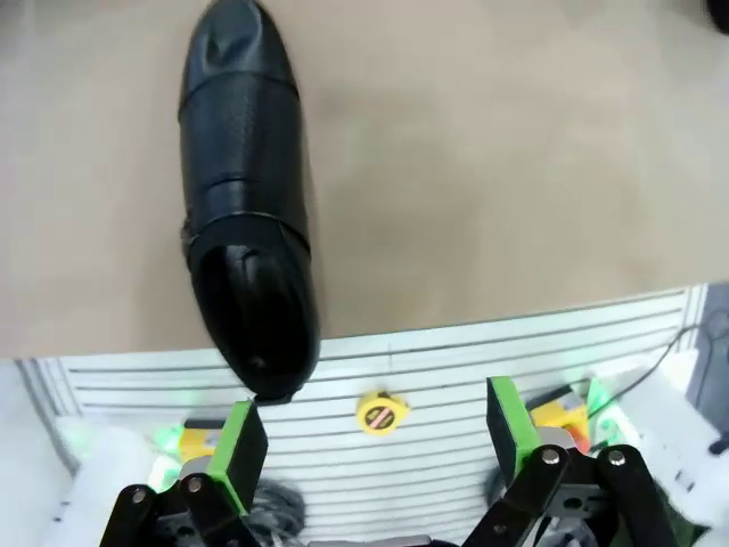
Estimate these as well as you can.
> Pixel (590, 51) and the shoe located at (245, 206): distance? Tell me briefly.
Straight-line distance, pixel (590, 51) to the shoe located at (245, 206): 29.9 cm.
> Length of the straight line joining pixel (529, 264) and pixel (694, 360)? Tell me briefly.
As the crow flies, pixel (529, 264) to pixel (694, 360) is 50.8 cm.
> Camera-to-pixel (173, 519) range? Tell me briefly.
Along the camera's viewing axis, pixel (173, 519) is 9.0 cm out.
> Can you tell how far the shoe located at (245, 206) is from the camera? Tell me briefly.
From the lens, the shoe located at (245, 206) is about 21.3 cm away.
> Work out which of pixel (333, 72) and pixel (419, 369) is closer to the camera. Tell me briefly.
Of the two, pixel (333, 72) and pixel (419, 369), the one nearest the camera is pixel (333, 72).
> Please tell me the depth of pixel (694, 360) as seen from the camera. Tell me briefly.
Looking through the camera, pixel (694, 360) is about 54.8 cm away.
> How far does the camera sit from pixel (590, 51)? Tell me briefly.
The z-distance from the camera to pixel (590, 51) is 27.2 cm.
